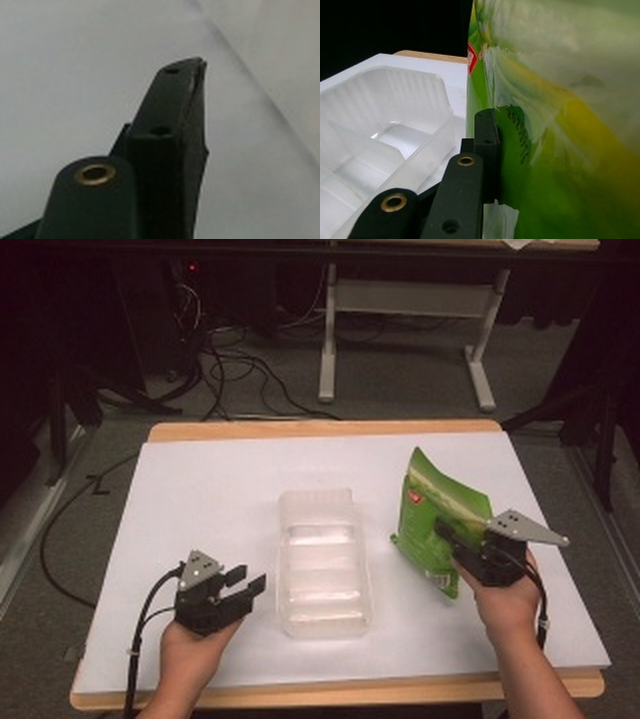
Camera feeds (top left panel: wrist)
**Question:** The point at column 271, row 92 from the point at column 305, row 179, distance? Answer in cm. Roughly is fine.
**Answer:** 4

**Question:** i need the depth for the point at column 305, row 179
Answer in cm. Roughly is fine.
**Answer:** 18

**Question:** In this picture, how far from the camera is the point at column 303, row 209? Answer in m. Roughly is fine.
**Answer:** 0.17

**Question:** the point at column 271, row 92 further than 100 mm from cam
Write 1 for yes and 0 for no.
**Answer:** 1

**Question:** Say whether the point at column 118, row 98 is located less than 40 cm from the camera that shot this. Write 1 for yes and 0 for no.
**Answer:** 1

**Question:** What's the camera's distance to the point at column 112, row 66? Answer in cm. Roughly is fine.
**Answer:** 20

